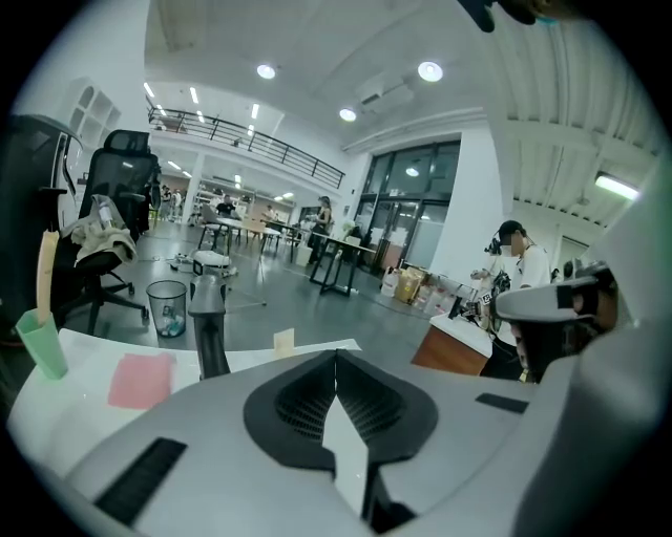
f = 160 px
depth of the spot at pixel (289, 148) 4.80 m
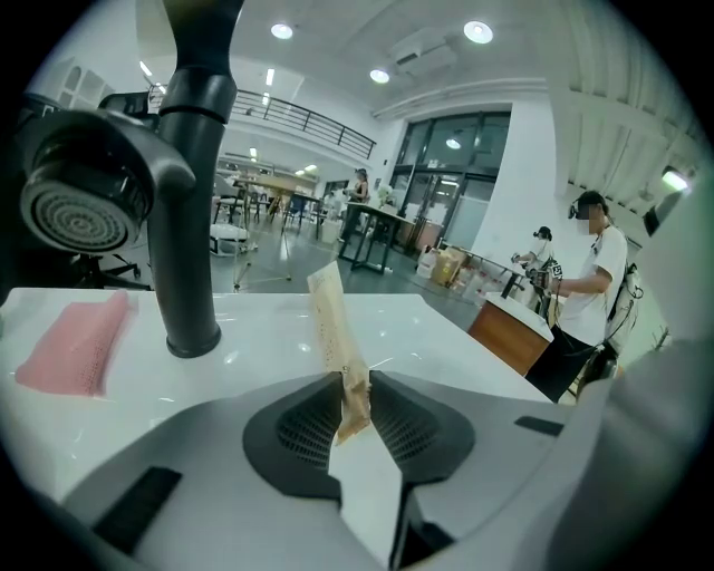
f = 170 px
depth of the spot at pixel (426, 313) 0.29 m
